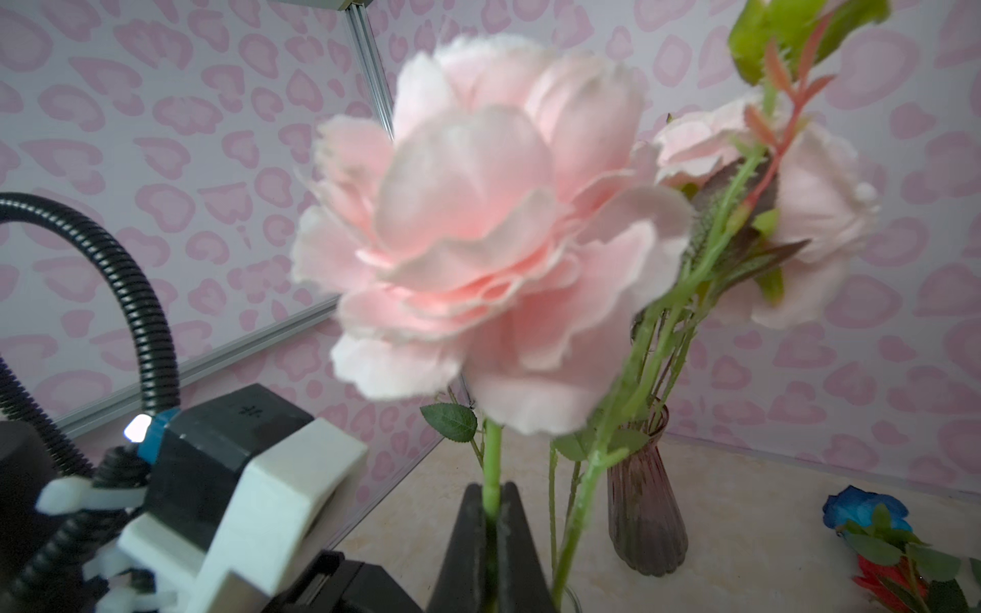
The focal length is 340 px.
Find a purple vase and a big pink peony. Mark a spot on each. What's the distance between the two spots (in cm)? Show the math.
Purple vase: pixel (649, 535), depth ≈ 43.8 cm
Big pink peony: pixel (492, 235), depth ≈ 5.8 cm
Difference in the image plane ≈ 35.0 cm
Depth difference = 43.8 − 5.8 = 38.0 cm
Straight-line distance = √(difference in the image plane² + depth difference²) = √(35.0² + 38.0²) = 51.7 cm
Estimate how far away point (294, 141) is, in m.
0.69
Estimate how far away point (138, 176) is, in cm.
52.9
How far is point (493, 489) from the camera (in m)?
0.08
